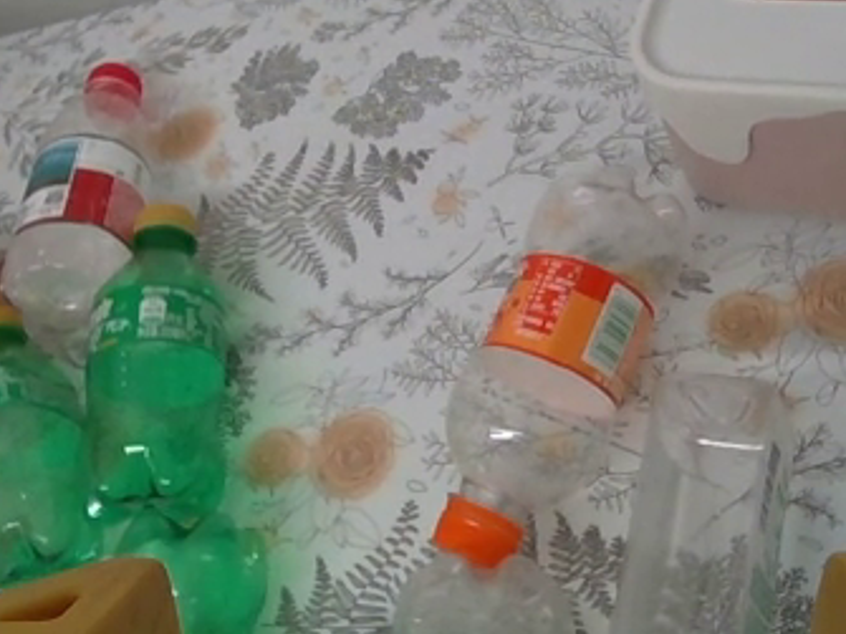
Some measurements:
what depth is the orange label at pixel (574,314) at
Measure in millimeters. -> Its depth is about 364 millimeters.
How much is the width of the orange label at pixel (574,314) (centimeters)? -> Roughly 5.5 centimeters.
